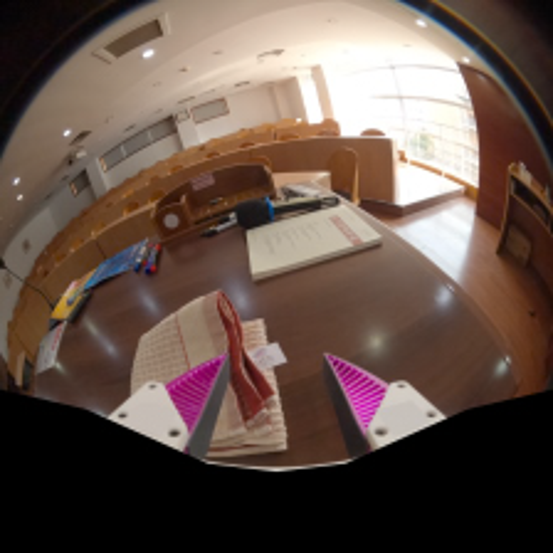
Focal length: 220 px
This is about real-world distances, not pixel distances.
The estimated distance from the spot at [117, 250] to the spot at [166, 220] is 2.44 metres.
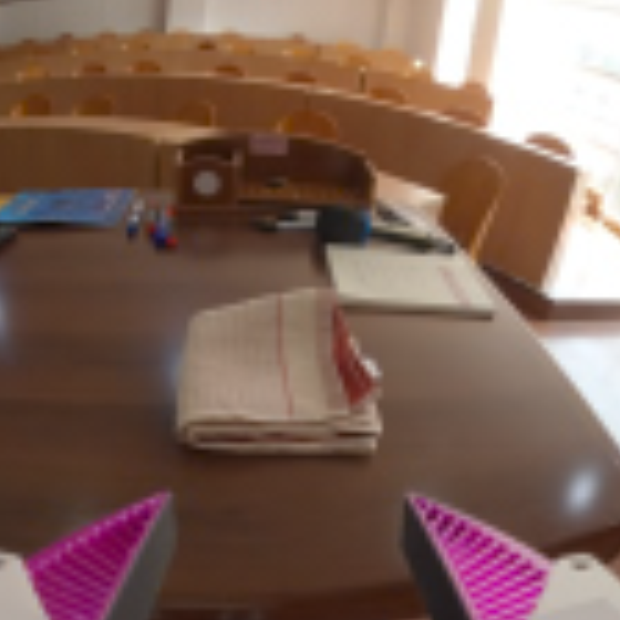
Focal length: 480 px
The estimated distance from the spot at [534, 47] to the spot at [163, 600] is 6.11 metres.
